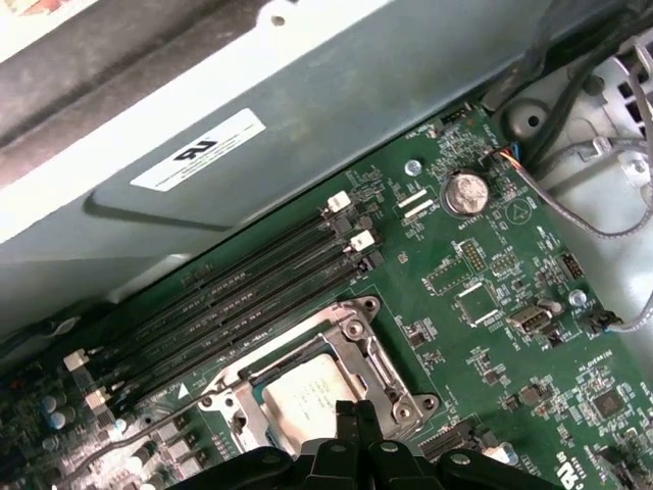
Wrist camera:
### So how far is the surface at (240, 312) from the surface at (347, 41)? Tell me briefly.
Roughly 14.5 cm.

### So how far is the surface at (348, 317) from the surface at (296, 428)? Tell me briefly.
Roughly 5.8 cm.

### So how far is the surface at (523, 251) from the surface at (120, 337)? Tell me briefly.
Roughly 20.4 cm.

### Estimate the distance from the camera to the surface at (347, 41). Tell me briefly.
Approximately 8.0 cm.

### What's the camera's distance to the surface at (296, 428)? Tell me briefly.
Somewhere near 19.1 cm.

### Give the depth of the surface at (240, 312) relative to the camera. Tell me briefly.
19.7 cm.

